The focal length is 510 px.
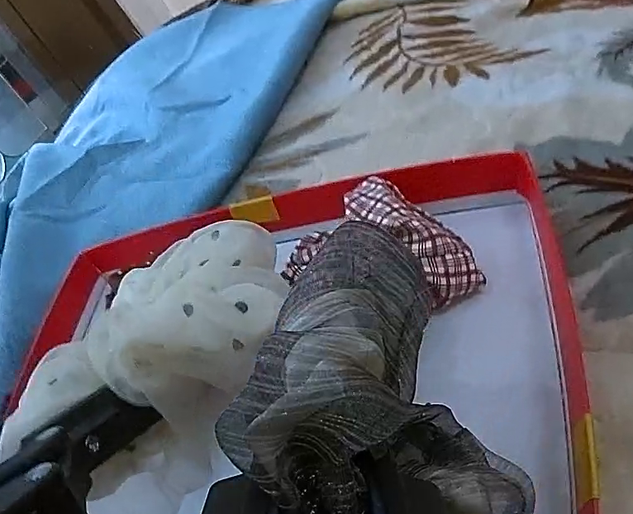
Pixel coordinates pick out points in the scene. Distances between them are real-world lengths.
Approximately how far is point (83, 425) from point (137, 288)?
0.06 m

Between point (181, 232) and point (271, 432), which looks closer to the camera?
point (271, 432)

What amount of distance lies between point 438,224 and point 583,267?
6.4 centimetres

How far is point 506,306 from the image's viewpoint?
187mm

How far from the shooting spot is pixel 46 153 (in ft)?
1.57

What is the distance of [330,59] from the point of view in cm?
40.0

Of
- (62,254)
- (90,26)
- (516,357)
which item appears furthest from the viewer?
(90,26)

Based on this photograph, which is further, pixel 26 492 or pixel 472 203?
pixel 472 203

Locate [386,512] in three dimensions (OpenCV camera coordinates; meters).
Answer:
(0.012, 0.044, 0.080)

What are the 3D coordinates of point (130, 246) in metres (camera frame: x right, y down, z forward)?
(-0.111, -0.008, 0.289)

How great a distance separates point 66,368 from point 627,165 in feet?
0.83

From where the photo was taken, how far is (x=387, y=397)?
0.09 m

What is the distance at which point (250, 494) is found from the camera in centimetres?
8.7

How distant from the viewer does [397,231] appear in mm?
196

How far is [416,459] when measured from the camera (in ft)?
0.34

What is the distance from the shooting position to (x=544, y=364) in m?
0.16

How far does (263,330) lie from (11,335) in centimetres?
20.3

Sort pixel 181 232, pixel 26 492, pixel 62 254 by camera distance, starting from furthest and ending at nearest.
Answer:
pixel 62 254
pixel 181 232
pixel 26 492

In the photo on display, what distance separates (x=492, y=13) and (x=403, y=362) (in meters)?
0.36

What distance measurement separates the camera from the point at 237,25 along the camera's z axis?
0.50 meters

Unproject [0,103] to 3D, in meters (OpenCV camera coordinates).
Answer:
(-0.611, -0.313, 0.820)

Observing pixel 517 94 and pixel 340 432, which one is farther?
pixel 517 94

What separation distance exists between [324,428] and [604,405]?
0.12m
